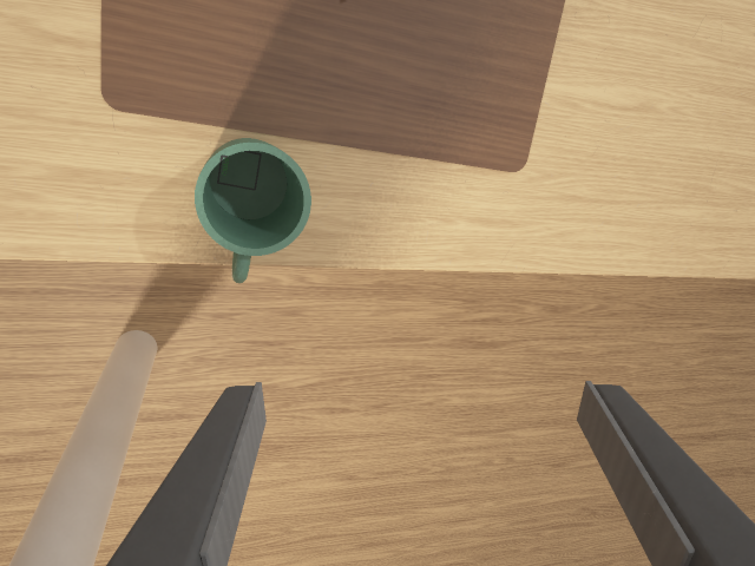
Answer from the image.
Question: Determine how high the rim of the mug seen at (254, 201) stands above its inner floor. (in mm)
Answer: 89

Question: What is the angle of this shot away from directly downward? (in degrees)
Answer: 24

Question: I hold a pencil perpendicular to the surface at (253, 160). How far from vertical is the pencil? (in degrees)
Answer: 0

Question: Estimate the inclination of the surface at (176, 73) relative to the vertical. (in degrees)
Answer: 90

